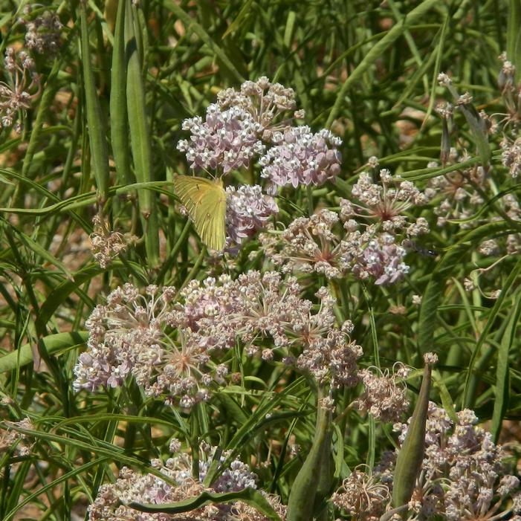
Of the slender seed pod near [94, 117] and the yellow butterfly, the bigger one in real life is the slender seed pod.
